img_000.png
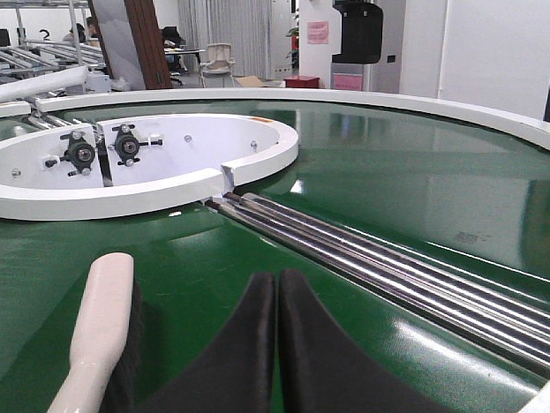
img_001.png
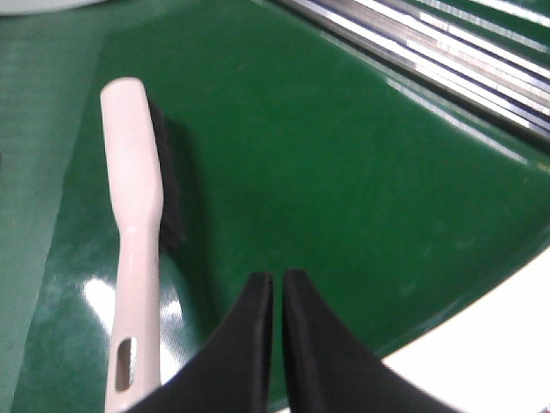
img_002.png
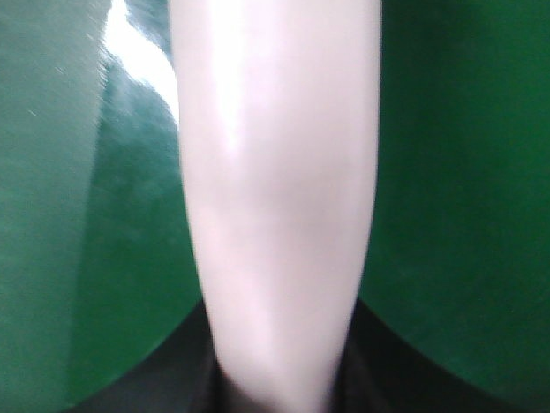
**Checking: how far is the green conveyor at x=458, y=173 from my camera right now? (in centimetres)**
23.4

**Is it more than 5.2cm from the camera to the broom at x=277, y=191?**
Yep

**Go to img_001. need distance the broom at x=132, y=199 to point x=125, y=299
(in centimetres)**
7.1

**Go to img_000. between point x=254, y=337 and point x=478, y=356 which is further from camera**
point x=478, y=356

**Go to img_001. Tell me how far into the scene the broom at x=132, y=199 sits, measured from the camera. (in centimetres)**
28.4

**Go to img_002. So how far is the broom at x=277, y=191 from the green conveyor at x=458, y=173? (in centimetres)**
18.5

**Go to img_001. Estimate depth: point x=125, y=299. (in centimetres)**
24.1

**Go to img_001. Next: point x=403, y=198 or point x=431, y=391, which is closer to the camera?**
point x=431, y=391

